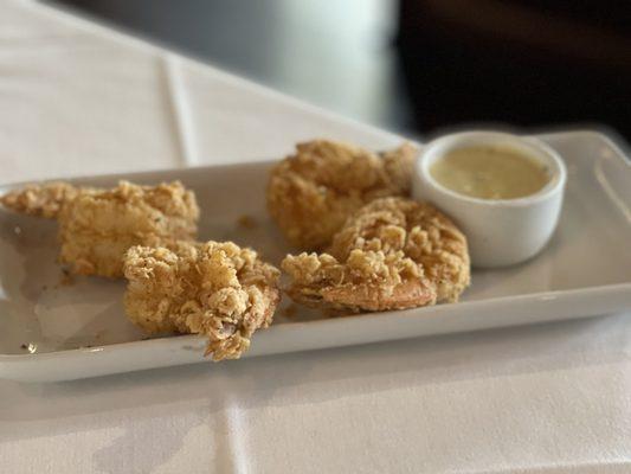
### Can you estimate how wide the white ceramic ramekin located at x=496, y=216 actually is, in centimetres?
7.0 centimetres

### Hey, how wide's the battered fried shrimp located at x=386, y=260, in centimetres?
4.6 centimetres

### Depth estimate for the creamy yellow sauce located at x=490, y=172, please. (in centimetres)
57.8 centimetres

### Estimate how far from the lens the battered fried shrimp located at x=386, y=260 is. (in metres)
0.503 metres

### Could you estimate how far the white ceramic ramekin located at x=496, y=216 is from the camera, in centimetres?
54.3 centimetres

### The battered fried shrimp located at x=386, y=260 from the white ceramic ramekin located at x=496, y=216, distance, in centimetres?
6.9 centimetres

